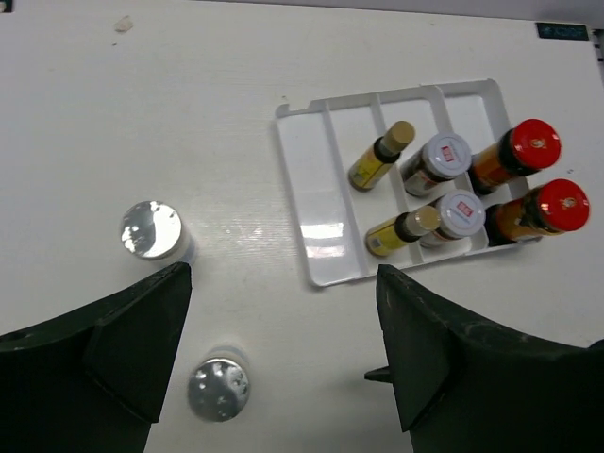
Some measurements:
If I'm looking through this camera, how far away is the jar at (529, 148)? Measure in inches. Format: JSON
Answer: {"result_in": 17.8}
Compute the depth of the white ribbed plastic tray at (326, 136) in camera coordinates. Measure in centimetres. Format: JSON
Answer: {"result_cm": 56.3}
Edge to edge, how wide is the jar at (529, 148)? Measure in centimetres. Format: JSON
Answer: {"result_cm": 5.6}
